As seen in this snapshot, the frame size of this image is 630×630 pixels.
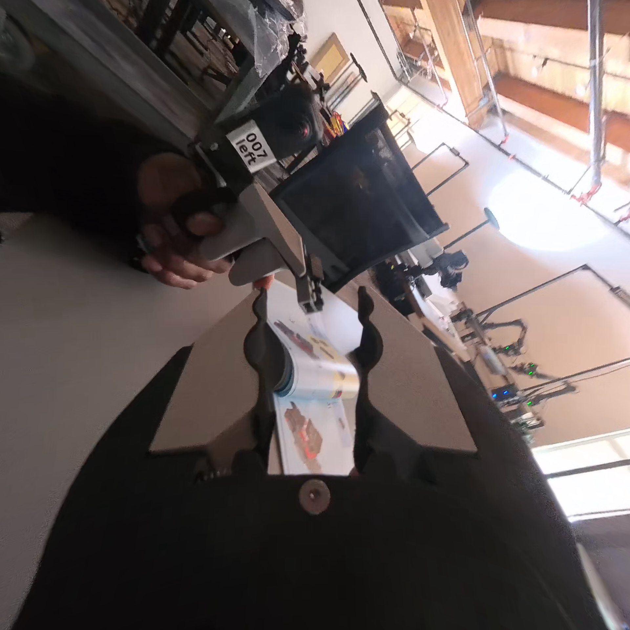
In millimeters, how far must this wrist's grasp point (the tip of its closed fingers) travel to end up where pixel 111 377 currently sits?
149

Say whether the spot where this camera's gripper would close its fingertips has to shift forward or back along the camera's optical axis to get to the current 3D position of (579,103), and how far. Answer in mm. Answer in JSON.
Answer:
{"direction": "forward", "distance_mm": 3351}

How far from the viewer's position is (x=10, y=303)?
158 millimetres

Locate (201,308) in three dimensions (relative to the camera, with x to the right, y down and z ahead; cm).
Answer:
(-11.4, -0.7, 26.6)

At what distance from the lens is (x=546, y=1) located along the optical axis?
121.34 inches

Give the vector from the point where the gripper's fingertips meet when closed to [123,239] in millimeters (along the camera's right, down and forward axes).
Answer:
(-169, -53, 83)

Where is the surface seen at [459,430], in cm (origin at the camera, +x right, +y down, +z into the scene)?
(3.7, 2.9, 6.7)

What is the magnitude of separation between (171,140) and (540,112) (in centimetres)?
512.5

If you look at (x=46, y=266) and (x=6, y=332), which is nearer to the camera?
(x=6, y=332)

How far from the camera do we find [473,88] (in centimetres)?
480.0

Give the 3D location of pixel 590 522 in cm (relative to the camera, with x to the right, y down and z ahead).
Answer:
(241.9, 182.0, 232.2)

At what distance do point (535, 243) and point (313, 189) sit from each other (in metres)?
4.202

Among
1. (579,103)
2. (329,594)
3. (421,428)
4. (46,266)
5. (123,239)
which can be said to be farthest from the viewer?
(579,103)

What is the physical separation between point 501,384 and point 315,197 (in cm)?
260.3

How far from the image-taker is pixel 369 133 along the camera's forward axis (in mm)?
680

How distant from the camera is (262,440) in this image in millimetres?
238

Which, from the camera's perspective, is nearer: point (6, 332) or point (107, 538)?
point (107, 538)

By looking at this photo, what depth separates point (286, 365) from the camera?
27.7cm

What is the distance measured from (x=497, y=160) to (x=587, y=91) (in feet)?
4.035

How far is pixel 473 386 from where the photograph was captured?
79 mm

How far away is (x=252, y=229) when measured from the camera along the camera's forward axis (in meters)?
0.166

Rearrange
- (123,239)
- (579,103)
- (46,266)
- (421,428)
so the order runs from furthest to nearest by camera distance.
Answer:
(579,103), (123,239), (46,266), (421,428)

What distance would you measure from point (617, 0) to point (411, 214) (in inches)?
156.26

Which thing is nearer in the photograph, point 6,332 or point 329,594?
point 329,594

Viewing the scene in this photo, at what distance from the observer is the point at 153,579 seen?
0.133ft

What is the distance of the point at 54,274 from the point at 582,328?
4169 millimetres

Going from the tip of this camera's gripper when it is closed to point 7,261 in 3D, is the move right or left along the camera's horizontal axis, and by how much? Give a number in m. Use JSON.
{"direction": "left", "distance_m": 0.193}
